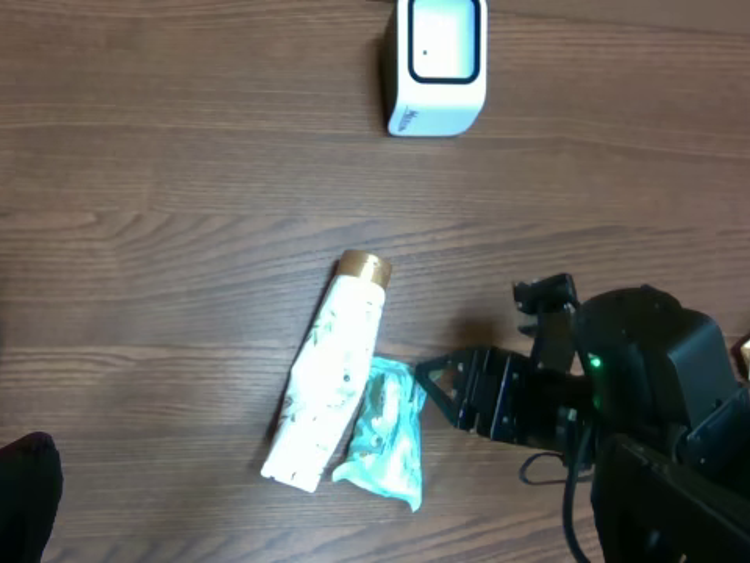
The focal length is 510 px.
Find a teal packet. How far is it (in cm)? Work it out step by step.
Pixel: (380, 466)
Opposite edges: (375, 493), (415, 378)
Span in pixels = √((415 − 375)² + (493 − 378)²) = 122 px
True span ≈ 10.6 cm
Distance from the camera = focal length × true span / span in pixels = 510 × 10.6 / 122 = 44.3 cm
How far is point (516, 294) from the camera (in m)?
0.409
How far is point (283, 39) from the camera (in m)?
0.534
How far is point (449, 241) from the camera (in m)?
0.516
